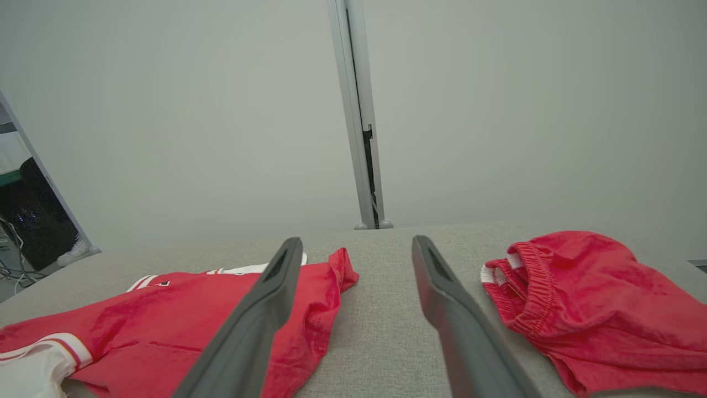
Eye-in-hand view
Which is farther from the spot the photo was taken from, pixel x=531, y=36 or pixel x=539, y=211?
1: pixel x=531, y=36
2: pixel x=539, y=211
2
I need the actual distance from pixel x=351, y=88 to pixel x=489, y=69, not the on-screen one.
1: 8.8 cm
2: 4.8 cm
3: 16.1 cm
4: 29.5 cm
4
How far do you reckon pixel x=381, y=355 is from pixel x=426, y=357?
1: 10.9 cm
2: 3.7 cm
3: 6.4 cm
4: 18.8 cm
2
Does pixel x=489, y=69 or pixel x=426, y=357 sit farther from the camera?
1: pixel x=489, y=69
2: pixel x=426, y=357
1
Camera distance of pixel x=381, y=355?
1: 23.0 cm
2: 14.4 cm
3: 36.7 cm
1
